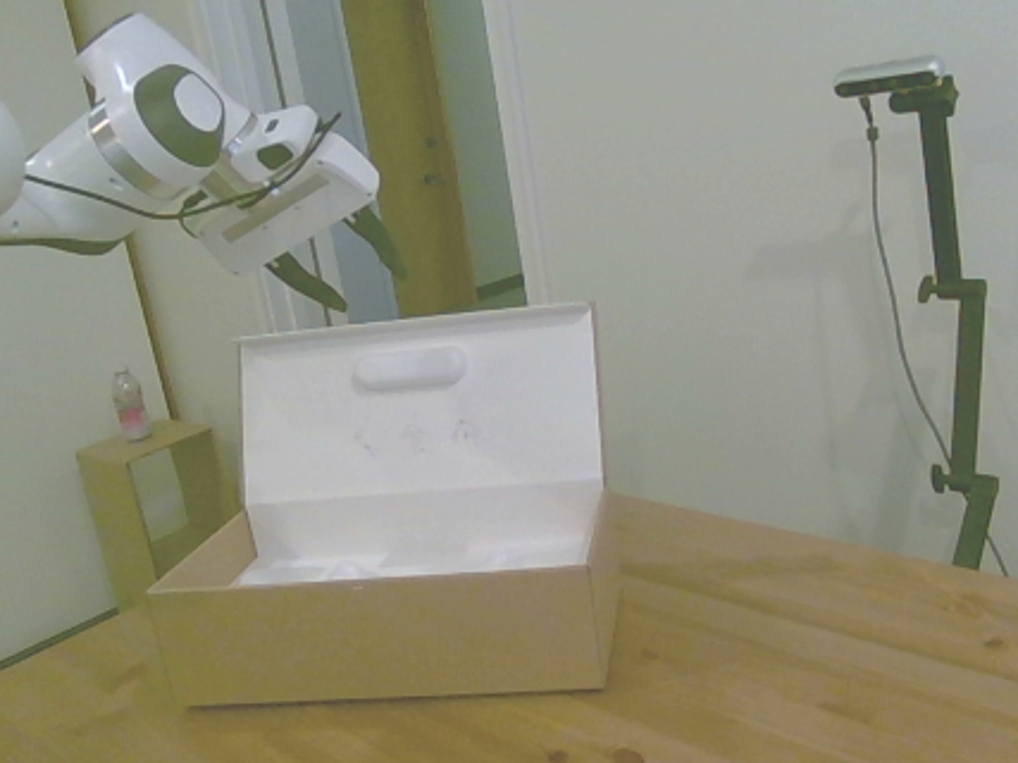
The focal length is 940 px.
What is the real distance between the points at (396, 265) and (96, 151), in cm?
31.0
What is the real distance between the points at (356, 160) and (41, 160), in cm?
26.3
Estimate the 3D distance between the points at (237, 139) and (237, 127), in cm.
1.1
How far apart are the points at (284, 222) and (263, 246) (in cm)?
4.1
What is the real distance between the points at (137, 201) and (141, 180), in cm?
2.5
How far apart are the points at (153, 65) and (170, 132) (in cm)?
8.3
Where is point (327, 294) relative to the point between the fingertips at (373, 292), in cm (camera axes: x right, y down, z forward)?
-4.8, 0.3, -0.3
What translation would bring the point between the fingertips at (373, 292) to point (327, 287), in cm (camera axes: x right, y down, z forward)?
-5.0, -0.5, 0.2
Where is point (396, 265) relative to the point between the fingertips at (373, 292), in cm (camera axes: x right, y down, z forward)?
3.3, -2.5, -3.2
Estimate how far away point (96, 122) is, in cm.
75.5
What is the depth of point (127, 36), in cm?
79.4
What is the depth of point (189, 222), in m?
0.957
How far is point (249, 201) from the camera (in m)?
0.907
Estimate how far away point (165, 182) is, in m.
0.776
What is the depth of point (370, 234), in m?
0.954
